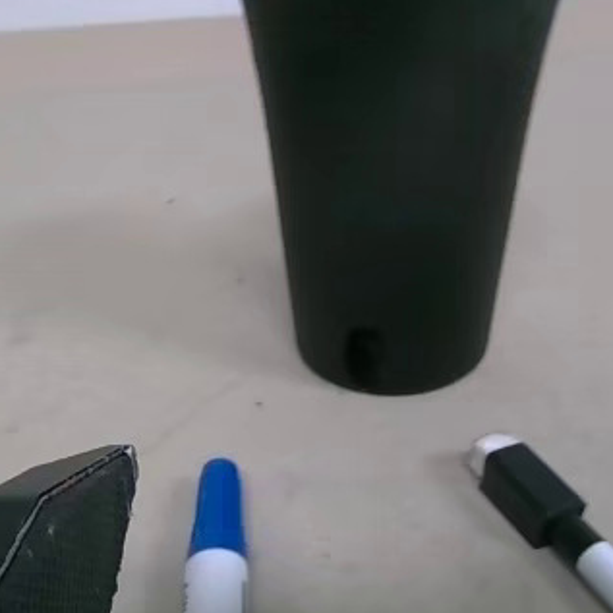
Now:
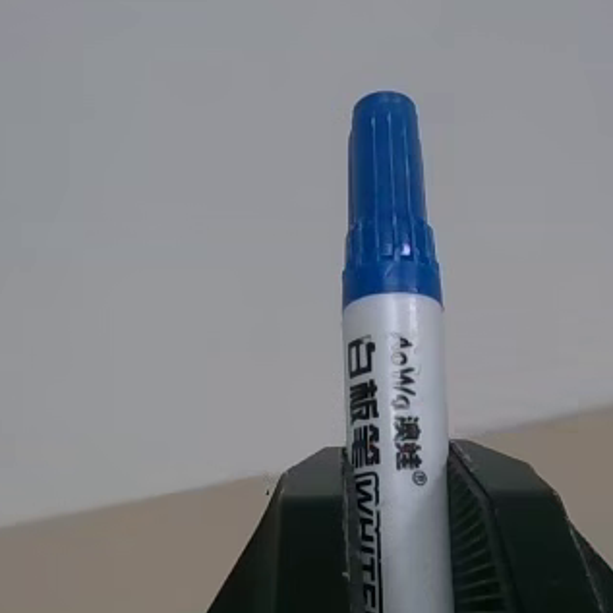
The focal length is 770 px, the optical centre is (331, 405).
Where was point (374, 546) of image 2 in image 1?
moved
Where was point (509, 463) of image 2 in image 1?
on the gripper
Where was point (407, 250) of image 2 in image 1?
moved
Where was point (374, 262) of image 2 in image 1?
moved
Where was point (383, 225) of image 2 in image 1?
moved
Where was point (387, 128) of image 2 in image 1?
moved
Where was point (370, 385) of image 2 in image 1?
moved
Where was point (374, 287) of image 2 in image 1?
moved
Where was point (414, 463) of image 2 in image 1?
moved
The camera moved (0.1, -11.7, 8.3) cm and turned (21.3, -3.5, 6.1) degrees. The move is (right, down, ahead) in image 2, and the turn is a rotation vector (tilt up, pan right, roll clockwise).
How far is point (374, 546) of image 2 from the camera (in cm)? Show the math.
Same point in image 1: it moved, so can't triangulate
Depth: about 8.9 cm
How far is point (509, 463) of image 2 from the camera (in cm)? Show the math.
Same point in image 1: it moves with the camera, so can't triangulate
Depth: about 8.7 cm
